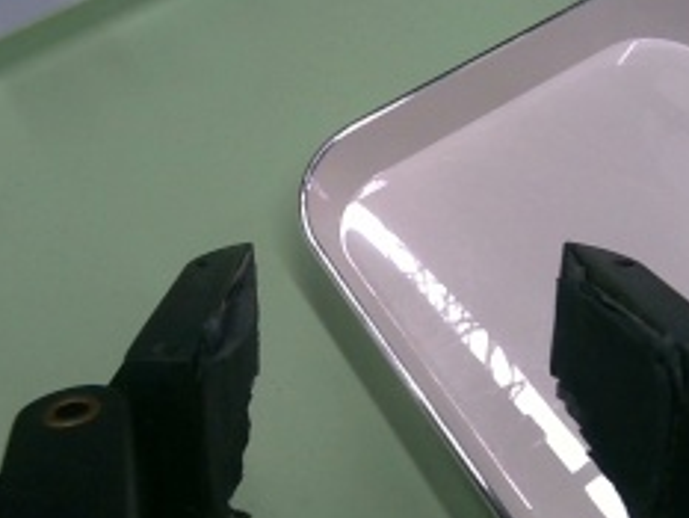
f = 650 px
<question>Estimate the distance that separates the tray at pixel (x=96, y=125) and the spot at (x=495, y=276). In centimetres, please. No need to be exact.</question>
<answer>15 centimetres.</answer>
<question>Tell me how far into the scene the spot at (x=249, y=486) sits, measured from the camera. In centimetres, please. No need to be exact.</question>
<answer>16 centimetres.</answer>
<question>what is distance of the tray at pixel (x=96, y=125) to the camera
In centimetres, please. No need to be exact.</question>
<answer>23 centimetres.</answer>
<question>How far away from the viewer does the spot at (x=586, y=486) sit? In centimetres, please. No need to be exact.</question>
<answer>15 centimetres.</answer>
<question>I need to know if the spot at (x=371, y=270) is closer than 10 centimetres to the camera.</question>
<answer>Nope.</answer>
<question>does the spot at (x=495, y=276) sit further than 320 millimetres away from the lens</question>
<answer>Nope.</answer>
